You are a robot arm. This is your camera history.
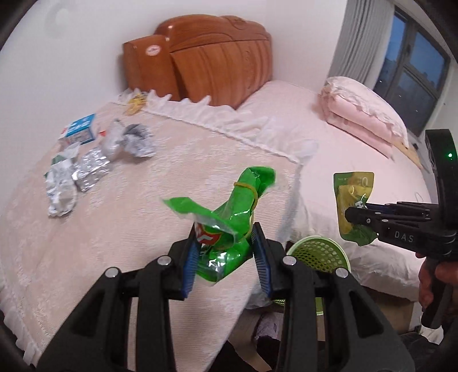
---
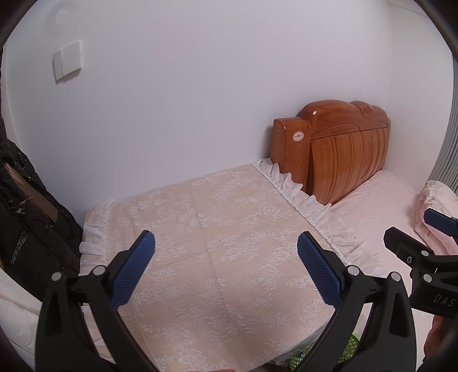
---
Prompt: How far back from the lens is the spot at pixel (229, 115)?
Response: 21.8 in.

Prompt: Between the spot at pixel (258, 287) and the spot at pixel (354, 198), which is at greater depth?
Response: The spot at pixel (354, 198).

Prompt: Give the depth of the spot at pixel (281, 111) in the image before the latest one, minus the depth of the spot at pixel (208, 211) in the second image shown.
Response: 21.6 in.

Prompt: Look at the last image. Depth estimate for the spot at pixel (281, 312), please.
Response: 10.8 in.

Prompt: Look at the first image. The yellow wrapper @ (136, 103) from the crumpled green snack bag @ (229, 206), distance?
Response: 16.4 in.

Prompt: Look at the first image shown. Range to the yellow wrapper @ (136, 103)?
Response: 14.7 in.

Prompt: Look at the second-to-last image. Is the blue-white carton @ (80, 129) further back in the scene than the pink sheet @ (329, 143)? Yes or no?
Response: No.

